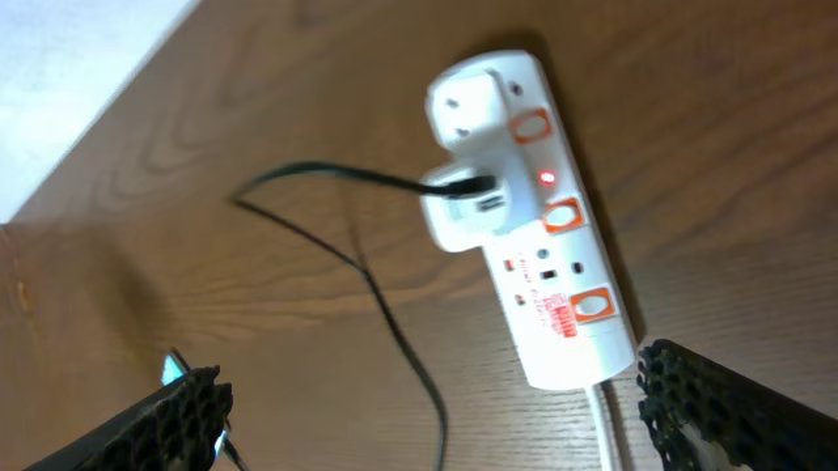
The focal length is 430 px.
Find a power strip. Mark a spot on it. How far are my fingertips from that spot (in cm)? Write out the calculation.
Where the fingertips would meet: pixel (414, 389), depth ~ 9.5 cm
Power strip: pixel (495, 123), depth ~ 25.3 cm
Forward = object depth - fingertip depth = 25.3 - 9.5 = 15.8 cm
Right of the fingertips ~ 4.8 cm
Down from the fingertips ~ -10.0 cm
Distance = sqrt(forward**2 + right**2 + down**2) = sqrt(15.8**2 + 4.8**2 + (-10.0)**2) = 19.3 cm
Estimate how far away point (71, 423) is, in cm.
92.1
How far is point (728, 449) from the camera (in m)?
0.069
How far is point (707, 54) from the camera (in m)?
0.213
